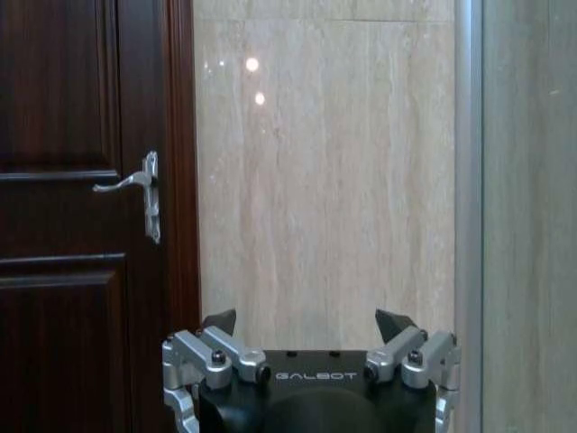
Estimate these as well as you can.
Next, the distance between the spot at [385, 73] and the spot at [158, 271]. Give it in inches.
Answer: 22.7 in.
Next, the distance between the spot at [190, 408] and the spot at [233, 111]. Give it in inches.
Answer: 18.9 in.
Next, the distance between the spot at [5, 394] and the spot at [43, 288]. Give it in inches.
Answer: 7.5 in.
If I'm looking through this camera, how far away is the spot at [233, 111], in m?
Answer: 0.556 m.
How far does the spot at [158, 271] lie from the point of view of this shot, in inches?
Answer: 25.5 in.
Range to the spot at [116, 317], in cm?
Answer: 64.5 cm.
